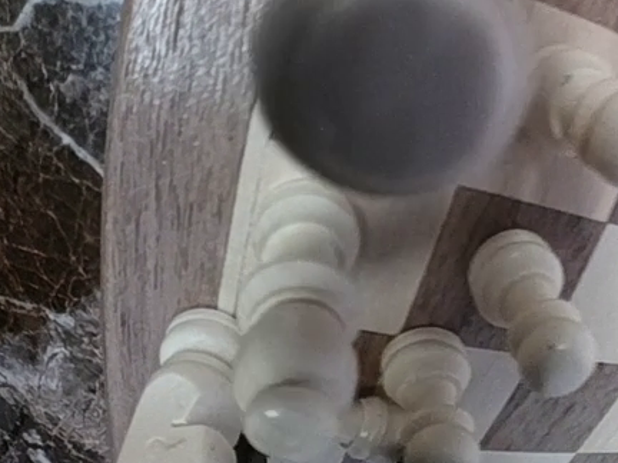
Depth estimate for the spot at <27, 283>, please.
0.117 metres.

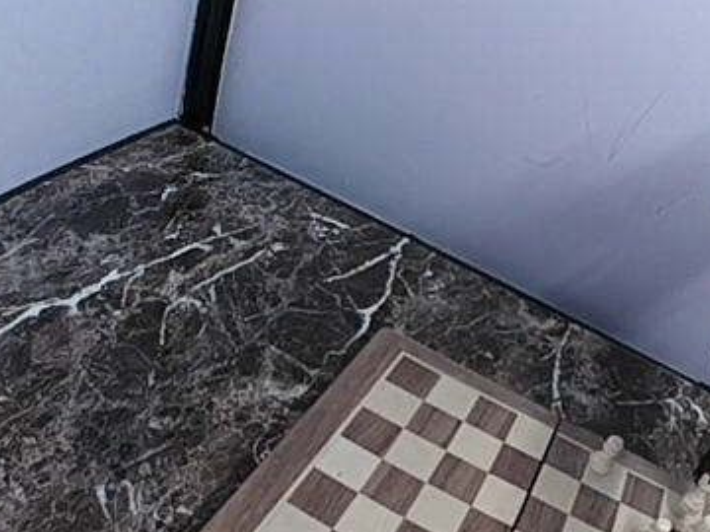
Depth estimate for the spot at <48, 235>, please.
0.527 metres.

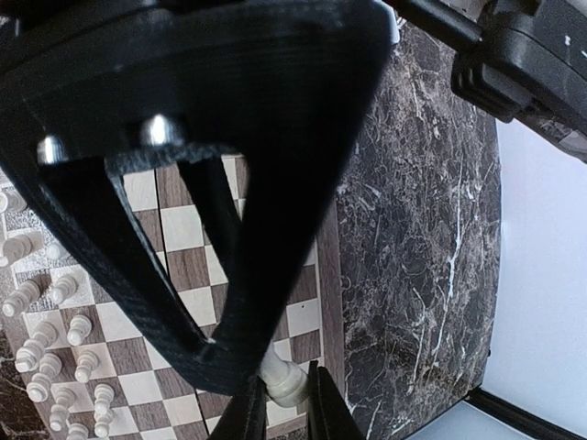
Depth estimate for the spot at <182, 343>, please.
0.065 metres.

